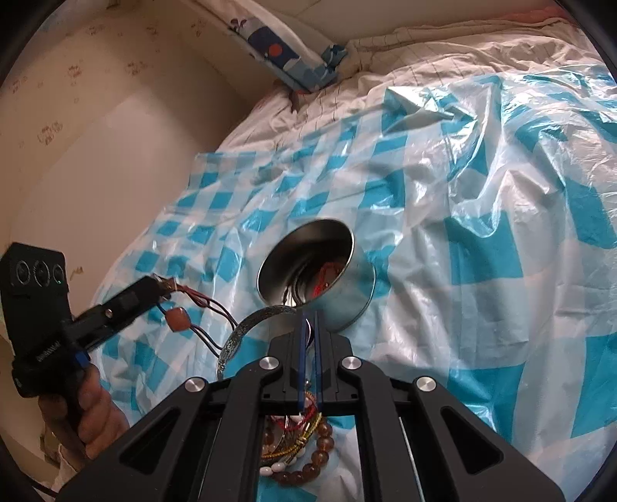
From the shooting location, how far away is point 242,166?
0.625 m

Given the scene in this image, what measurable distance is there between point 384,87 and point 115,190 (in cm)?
96.2

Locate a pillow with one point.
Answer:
[284, 50]

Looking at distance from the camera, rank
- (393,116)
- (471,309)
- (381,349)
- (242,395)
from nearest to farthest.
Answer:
(242,395) → (471,309) → (381,349) → (393,116)

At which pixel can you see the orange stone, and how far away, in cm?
[178,319], 14.0 cm

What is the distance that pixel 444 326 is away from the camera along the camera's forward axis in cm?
13.3

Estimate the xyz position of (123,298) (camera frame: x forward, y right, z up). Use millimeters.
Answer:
(112, -115, -24)

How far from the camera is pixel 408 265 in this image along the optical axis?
0.176 meters

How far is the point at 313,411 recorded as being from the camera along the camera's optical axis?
0.147 metres

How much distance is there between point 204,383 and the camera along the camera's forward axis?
0.066 metres

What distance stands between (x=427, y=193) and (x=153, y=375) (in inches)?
18.20

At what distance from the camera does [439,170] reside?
21.9 centimetres

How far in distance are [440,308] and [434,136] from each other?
244mm

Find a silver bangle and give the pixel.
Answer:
(238, 332)

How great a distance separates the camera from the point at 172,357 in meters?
0.306

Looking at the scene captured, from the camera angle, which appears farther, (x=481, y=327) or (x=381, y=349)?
(x=381, y=349)

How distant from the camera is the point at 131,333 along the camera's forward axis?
363 millimetres

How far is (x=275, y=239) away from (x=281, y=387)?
265mm

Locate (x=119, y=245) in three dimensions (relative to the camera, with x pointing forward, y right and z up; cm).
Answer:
(68.1, -71.9, 5.4)

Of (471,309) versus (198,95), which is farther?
(198,95)

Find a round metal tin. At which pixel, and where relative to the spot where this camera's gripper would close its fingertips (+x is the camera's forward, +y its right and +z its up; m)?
(346, 304), offset (0.053, 0.028, 0.001)
